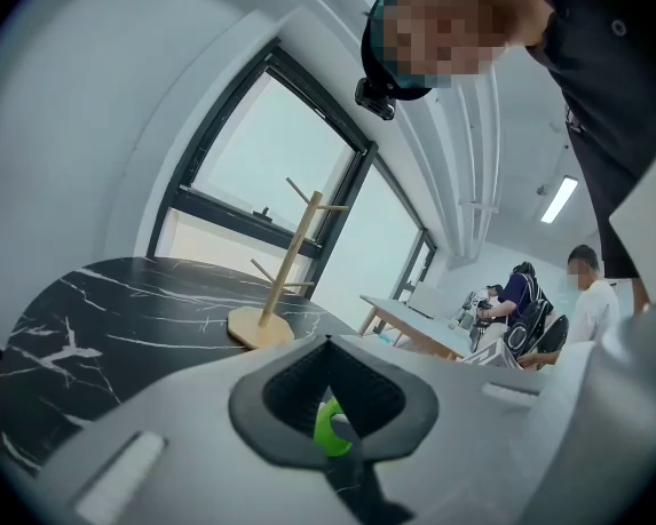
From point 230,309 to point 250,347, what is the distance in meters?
0.136

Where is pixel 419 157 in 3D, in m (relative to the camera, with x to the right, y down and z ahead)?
(0.692, -0.785, 1.080)

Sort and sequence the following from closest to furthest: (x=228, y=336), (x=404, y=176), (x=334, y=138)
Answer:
(x=228, y=336) → (x=334, y=138) → (x=404, y=176)

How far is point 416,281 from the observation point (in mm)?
2944

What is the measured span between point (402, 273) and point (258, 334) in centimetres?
240.6

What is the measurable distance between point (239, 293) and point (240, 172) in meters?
0.618

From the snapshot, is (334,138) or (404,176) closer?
(334,138)

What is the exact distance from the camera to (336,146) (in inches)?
39.63

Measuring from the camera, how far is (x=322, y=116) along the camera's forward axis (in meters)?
0.785

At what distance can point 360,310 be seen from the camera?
1957 millimetres

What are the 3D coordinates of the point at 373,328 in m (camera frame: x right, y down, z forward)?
(0.689, 1.011, 2.504)

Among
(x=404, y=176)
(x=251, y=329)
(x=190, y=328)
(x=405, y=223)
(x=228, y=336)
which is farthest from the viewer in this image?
(x=405, y=223)

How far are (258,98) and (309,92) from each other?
0.904 feet

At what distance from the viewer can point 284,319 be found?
47.4 cm

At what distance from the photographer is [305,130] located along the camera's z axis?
839mm

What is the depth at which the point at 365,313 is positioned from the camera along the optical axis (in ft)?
6.849

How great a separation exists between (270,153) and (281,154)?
0.195 feet

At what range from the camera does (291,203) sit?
3.221 ft

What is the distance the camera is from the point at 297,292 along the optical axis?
3.922 ft

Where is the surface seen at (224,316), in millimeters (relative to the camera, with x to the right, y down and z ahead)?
(-233, 125, 354)

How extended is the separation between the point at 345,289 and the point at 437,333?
0.855 meters

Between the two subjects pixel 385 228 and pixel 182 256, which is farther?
pixel 385 228

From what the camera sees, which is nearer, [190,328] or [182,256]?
[190,328]
